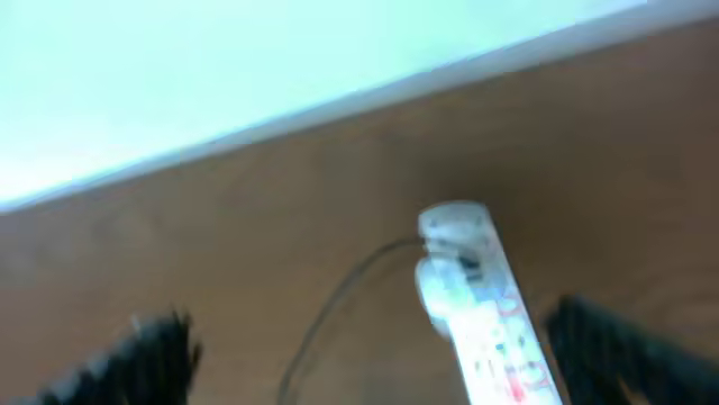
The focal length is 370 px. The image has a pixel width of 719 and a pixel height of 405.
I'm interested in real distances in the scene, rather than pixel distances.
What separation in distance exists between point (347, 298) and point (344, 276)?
0.024m

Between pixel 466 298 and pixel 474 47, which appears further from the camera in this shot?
pixel 474 47

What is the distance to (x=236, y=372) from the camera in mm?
368

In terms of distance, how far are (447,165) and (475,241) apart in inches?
4.26

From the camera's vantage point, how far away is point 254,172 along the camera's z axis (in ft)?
1.591

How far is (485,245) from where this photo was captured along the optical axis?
33.3 cm

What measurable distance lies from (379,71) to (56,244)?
522 millimetres

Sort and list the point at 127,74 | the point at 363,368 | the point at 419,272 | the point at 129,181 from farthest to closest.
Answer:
the point at 129,181 → the point at 127,74 → the point at 363,368 → the point at 419,272

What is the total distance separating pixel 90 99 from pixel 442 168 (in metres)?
0.442

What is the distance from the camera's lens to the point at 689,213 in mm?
324

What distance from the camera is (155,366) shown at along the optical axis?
0.081 metres

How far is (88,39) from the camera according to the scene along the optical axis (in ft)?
1.274

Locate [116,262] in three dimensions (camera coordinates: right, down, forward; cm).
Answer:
(-31.7, 8.2, 47.9)

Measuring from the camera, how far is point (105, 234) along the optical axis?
50.8 cm

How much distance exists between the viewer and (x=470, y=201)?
384mm

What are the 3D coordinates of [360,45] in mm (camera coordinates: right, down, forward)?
(5, -186, 438)

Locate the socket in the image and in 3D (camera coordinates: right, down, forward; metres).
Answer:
[489, 326], at (0.110, 0.104, 0.300)

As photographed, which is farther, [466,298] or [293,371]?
[293,371]
